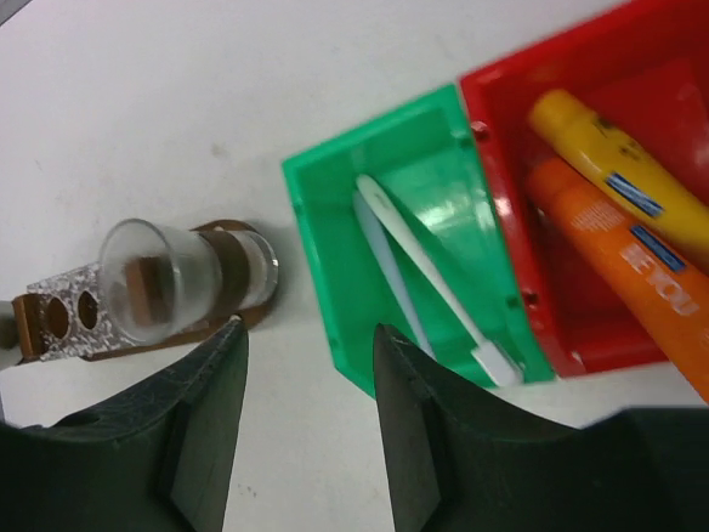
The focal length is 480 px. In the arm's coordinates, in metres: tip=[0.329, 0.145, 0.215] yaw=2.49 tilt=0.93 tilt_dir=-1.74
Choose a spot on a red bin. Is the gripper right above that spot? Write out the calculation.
Red bin: pixel (612, 68)
Spot straight below the gripper: (474, 279)
Error right in the picture ≈ 0.078 m
Error up in the picture ≈ 0.122 m
Picture right, in the arm's axes = (cos(yaw), sin(yaw)) = (cos(2.49), sin(2.49)) = (-0.795, 0.606)
Picture up, in the arm's axes = (-sin(yaw), cos(yaw)) = (-0.606, -0.795)
Move = error right * picture right + error up * picture up = 0.078 * (-0.795, 0.606) + 0.122 * (-0.606, -0.795) = (-0.136, -0.050) m
New position = tip + move = (0.329, 0.145) + (-0.136, -0.050) = (0.193, 0.095) m
Length of the move = sqrt((-0.136)^2 + (-0.050)^2) = 0.145 m
Lined up (within 0.02 m)? 0.145 >= 0.02, so no
